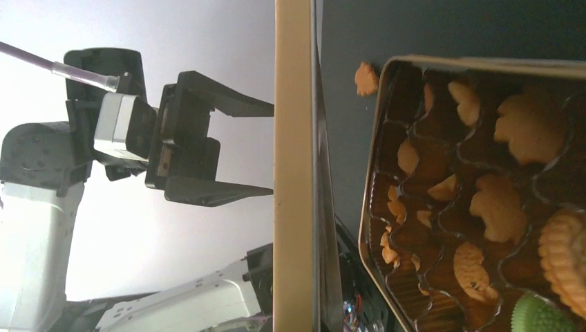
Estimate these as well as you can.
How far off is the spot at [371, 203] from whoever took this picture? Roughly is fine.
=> 26 centimeters.
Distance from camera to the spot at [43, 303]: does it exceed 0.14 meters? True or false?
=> True.
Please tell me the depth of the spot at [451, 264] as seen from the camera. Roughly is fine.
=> 19 centimeters.
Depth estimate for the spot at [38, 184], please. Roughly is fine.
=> 30 centimeters.
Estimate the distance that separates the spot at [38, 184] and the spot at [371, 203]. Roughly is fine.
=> 33 centimeters.
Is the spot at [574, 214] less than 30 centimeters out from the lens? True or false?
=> True.
